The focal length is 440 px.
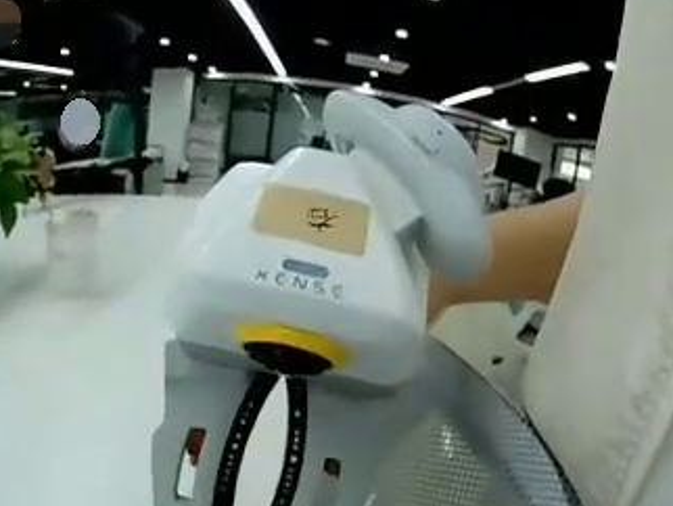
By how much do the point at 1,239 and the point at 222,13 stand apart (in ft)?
12.994

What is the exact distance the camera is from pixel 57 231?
562 millimetres

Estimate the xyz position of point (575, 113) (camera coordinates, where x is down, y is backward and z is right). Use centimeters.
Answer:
(-204.7, -517.0, 327.4)

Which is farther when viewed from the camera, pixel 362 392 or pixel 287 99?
pixel 287 99

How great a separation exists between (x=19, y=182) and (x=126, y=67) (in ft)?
4.288

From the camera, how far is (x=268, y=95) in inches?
208.46

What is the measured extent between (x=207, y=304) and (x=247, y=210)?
0.074 feet

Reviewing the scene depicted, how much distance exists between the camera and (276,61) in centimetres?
509.7

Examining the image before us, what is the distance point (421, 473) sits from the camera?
0.241 metres

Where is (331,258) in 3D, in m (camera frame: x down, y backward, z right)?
(0.001, -0.094, -0.001)

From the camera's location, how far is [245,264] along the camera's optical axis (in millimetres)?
89

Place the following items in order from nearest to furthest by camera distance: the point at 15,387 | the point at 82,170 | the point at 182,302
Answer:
the point at 182,302 → the point at 15,387 → the point at 82,170

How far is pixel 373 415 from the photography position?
0.144m

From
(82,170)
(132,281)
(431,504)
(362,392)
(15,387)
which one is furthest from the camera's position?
(82,170)

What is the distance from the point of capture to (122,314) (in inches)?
22.05

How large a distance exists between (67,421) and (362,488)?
32.6 cm

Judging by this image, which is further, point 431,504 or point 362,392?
point 431,504

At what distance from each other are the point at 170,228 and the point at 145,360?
708 millimetres

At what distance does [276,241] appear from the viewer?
9.3cm

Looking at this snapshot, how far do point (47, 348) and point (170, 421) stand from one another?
426mm

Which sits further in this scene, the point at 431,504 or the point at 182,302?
the point at 431,504

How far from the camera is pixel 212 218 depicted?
0.096 metres

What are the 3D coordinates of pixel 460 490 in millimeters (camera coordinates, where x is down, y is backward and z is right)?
(124, -214, 75)
